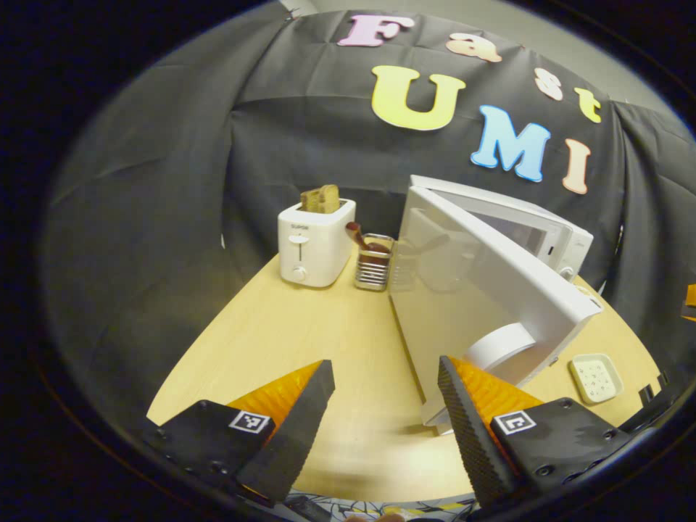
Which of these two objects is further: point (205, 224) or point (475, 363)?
point (205, 224)

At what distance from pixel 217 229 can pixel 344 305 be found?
60.2 cm

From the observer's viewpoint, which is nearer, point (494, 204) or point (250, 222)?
point (494, 204)

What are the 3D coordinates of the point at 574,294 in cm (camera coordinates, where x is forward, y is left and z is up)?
(8.8, -13.6, -2.3)

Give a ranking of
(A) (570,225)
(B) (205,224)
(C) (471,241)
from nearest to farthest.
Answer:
(C) (471,241) → (A) (570,225) → (B) (205,224)

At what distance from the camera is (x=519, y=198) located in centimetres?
76.1

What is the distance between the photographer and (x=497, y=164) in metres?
0.714

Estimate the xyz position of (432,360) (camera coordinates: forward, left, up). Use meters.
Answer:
(0.242, -0.098, -0.138)

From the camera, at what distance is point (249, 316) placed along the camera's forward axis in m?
0.412

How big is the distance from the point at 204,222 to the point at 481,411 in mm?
862

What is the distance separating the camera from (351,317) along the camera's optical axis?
443 mm

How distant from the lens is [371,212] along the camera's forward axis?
83.5 cm

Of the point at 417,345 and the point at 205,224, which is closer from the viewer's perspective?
the point at 417,345

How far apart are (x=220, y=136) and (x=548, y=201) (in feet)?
4.555

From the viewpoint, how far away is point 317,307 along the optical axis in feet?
1.513

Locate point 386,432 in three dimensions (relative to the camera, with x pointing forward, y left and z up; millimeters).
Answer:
(217, -37, -250)

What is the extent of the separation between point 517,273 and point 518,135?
38.31 inches

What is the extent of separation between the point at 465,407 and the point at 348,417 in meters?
0.237

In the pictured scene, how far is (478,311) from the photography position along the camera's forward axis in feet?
0.554

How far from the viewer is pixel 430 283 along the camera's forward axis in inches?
10.91

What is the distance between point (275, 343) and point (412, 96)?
3.081ft

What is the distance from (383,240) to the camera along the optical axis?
1.808ft

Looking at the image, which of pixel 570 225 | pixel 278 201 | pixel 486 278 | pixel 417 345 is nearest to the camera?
pixel 486 278
